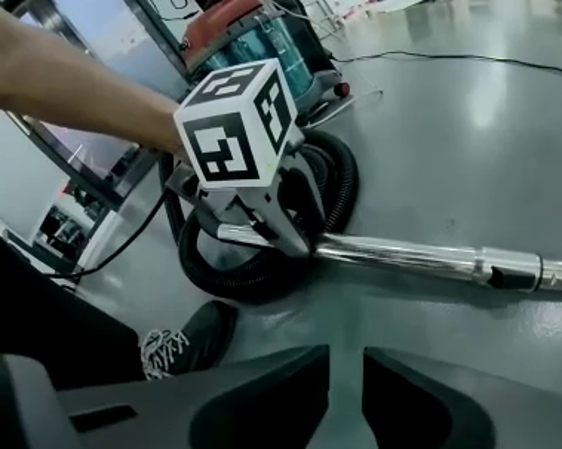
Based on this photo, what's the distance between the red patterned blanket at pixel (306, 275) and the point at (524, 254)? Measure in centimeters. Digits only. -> Not in frame.
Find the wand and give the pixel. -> (457, 263)
